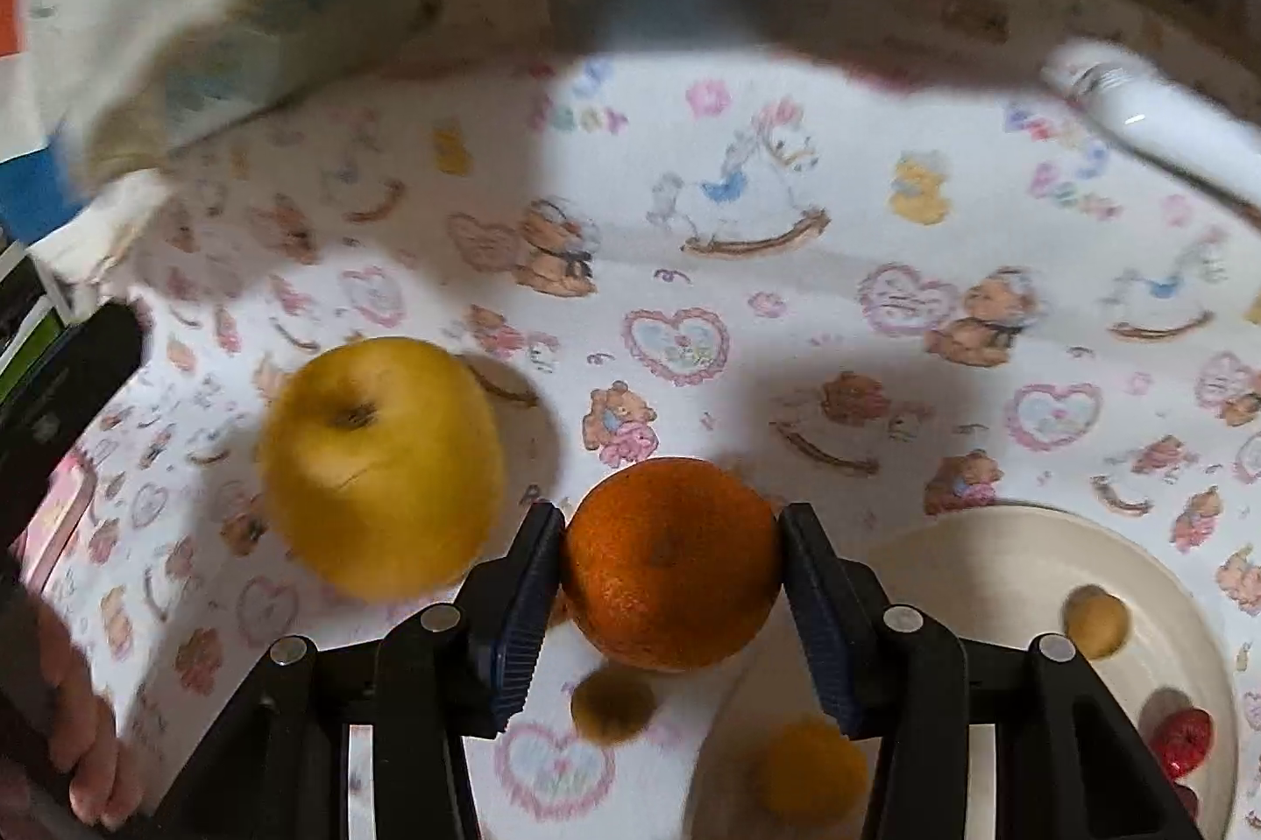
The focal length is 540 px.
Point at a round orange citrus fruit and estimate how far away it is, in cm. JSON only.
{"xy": [671, 564], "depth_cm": 9.9}
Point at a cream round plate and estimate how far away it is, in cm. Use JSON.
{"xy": [1004, 547], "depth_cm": 14.7}
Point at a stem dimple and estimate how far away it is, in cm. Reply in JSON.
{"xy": [355, 415], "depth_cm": 14.1}
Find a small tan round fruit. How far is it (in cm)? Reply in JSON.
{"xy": [1096, 621], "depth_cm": 12.5}
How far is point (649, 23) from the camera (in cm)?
12.3
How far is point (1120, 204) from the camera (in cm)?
9.8
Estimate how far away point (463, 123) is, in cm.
13.8
